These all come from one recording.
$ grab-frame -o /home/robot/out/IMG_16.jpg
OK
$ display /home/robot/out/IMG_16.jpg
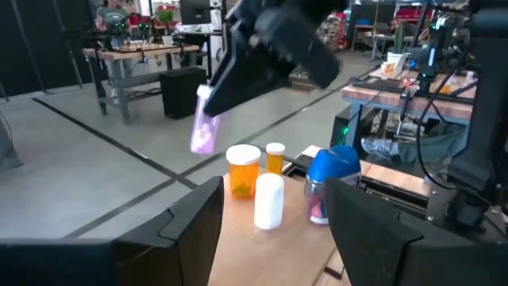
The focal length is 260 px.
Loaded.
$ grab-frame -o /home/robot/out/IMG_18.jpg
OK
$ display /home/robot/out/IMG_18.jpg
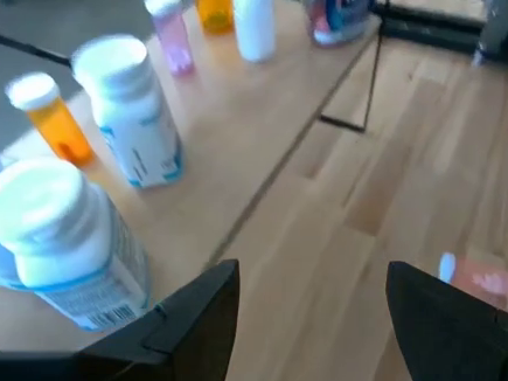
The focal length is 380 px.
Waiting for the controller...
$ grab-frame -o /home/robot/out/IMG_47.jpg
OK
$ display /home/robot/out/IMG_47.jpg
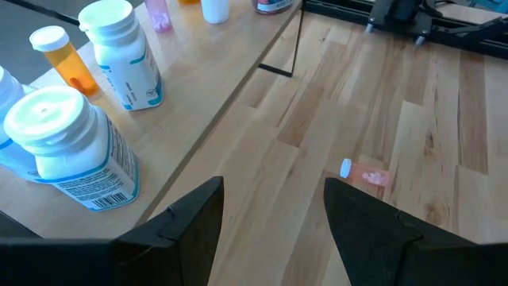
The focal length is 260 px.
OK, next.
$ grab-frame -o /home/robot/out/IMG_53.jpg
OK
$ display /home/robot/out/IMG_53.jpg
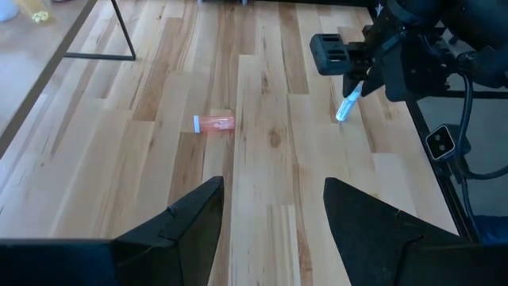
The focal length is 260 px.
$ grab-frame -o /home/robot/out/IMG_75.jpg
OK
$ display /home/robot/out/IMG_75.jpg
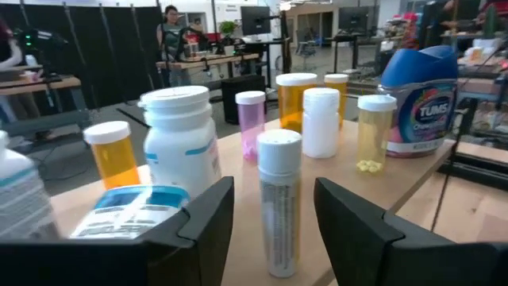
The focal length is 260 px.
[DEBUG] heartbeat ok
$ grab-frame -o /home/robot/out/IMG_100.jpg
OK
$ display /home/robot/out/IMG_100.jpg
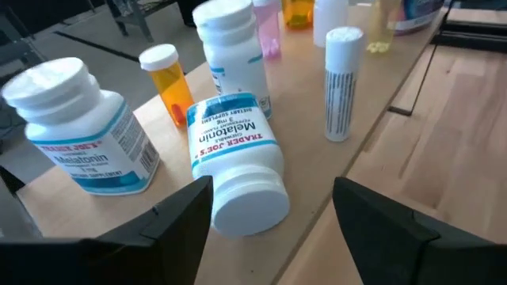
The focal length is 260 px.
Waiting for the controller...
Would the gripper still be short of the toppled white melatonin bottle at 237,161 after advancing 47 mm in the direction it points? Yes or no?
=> No.
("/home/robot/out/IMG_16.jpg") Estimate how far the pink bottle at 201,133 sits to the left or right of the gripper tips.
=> Left 61 mm.
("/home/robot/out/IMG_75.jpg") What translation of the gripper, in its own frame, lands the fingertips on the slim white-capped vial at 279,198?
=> Right 0 mm, down 4 mm, back 0 mm.
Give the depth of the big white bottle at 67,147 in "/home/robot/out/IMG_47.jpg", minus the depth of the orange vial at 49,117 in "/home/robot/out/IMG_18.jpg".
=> -97 mm.
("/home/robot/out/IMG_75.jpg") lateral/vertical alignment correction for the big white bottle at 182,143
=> Left 51 mm, up 7 mm.
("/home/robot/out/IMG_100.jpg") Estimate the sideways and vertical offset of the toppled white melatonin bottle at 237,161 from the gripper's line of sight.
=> Left 20 mm, up 1 mm.
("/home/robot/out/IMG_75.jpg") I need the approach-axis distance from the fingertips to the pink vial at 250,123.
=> About 136 mm.
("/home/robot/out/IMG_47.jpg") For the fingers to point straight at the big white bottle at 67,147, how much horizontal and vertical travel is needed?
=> Left 114 mm, up 6 mm.
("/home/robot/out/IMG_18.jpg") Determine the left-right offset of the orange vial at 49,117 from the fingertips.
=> Left 160 mm.
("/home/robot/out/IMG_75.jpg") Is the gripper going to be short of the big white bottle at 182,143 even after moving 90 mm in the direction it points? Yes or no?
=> No.
